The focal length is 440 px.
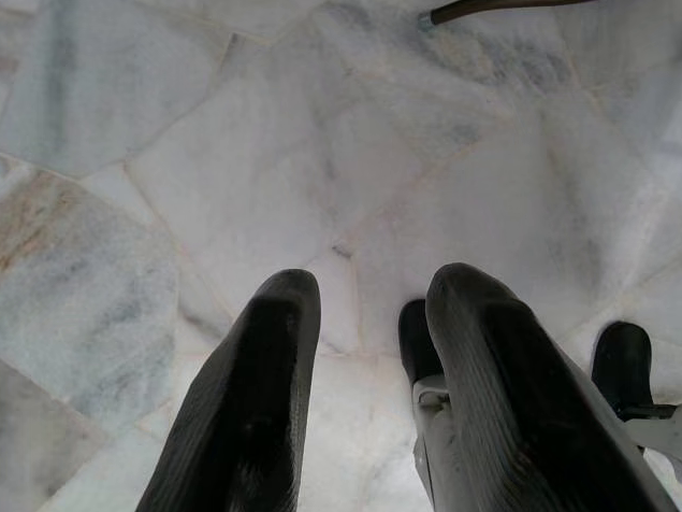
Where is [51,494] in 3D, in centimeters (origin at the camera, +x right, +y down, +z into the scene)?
(-47.3, 38.8, 72.2)

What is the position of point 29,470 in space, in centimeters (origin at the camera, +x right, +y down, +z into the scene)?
(-51.2, 35.2, 72.8)

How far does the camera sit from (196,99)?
0.707 metres

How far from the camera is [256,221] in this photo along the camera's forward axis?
69.0 cm

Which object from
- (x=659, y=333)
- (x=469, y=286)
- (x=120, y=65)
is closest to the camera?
(x=469, y=286)

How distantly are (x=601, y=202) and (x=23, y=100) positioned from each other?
942mm

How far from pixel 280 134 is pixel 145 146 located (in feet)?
0.733

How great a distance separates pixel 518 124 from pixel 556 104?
0.064m

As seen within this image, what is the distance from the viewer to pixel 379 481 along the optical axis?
2.169ft

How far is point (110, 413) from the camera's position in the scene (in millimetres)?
709

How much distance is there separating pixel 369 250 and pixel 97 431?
20.77 inches

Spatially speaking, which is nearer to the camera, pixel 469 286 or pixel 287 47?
pixel 469 286

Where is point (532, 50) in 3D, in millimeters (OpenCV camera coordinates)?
(289, -311, 662)

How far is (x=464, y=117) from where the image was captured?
0.666m

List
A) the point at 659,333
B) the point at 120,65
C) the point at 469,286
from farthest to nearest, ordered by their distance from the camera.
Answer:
1. the point at 120,65
2. the point at 659,333
3. the point at 469,286

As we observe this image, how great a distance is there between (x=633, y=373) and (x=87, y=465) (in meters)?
0.841

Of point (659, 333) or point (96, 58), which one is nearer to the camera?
point (659, 333)

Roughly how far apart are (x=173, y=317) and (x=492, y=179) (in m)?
0.538

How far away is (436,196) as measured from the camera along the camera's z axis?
66.5 centimetres

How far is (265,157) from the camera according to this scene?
2.270 feet

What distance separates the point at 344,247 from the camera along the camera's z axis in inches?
26.58

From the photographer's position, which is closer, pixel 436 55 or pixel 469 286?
pixel 469 286

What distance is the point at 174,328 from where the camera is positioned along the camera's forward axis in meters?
0.698
